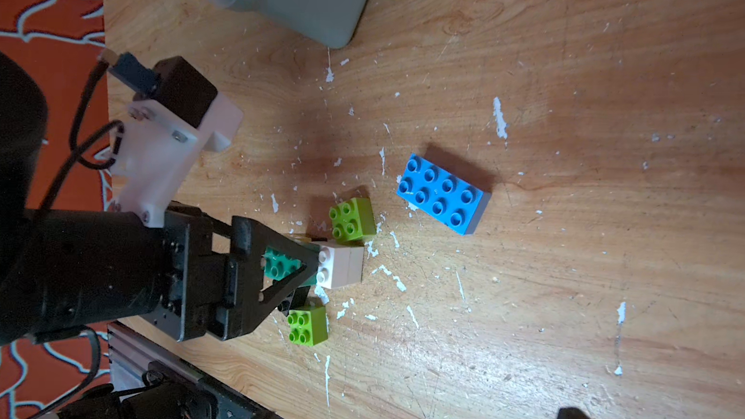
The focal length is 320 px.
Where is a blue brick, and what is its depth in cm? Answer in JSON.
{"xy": [453, 201], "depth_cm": 22.1}
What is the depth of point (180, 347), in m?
0.487
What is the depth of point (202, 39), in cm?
41.0
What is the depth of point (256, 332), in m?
0.383
